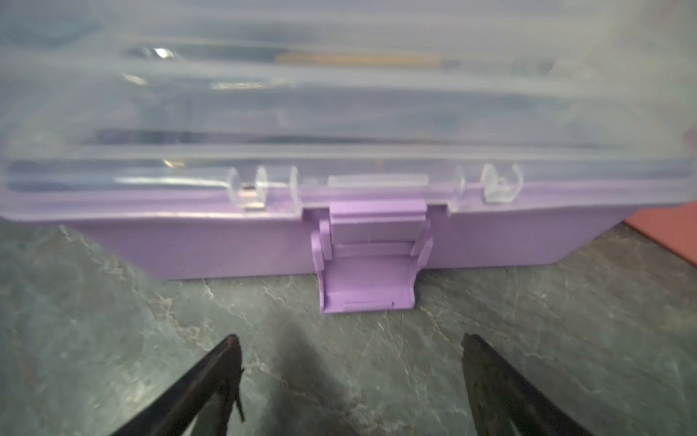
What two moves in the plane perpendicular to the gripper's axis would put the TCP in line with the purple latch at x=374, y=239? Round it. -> It's 1 cm right and 4 cm up in the gripper's frame.
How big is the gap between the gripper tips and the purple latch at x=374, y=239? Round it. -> Close to 4 cm.
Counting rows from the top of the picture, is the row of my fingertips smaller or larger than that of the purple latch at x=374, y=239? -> The row number is larger for the fingertips.
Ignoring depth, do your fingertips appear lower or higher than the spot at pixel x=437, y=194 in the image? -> The fingertips are lower in the image.
